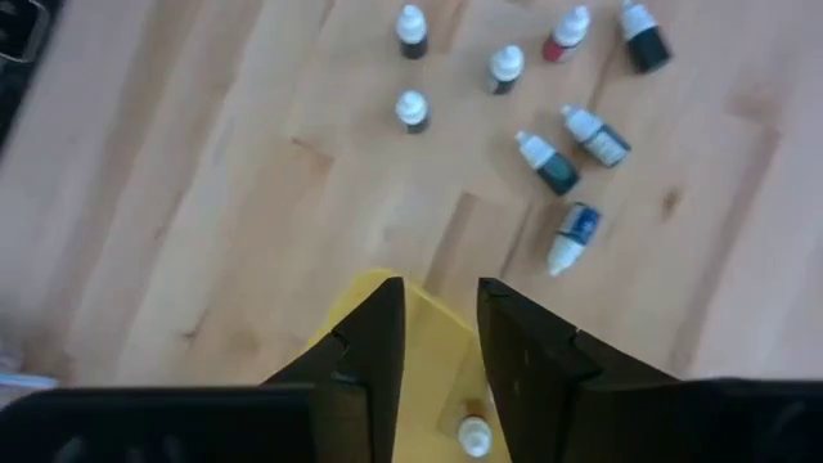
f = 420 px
Does the cap at column 507, row 59 measure less than 0.04 metres from side to side?
A. Yes
B. No

A

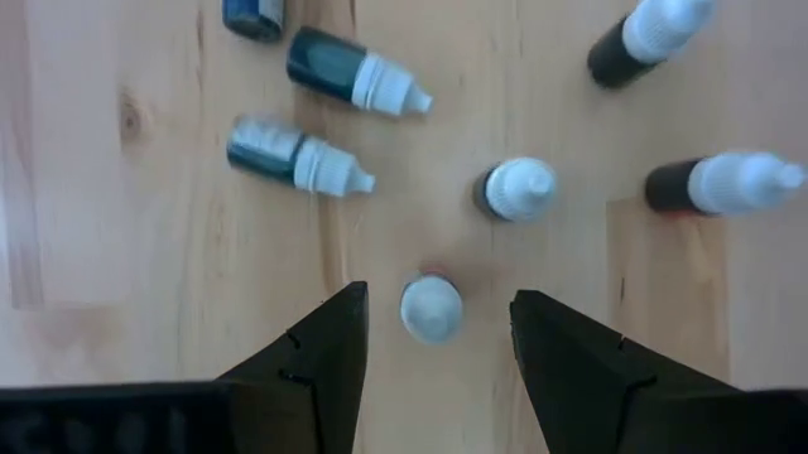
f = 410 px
Does the small white-capped bottle at column 270, row 149 measure less than 0.0069 metres from side to side?
A. Yes
B. No

B

